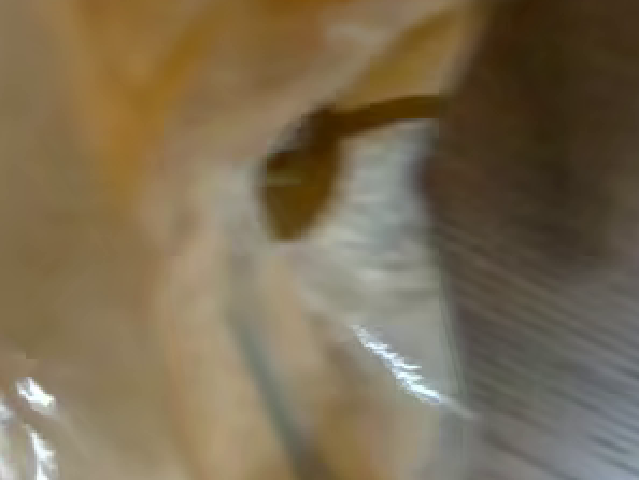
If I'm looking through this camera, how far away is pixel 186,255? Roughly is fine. 127 millimetres
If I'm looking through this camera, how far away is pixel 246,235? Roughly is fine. 124 millimetres
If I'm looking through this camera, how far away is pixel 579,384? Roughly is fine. 122 millimetres
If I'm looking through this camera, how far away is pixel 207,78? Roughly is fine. 111 millimetres
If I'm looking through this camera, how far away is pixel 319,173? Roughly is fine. 117 millimetres
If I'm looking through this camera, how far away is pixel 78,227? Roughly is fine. 128 millimetres
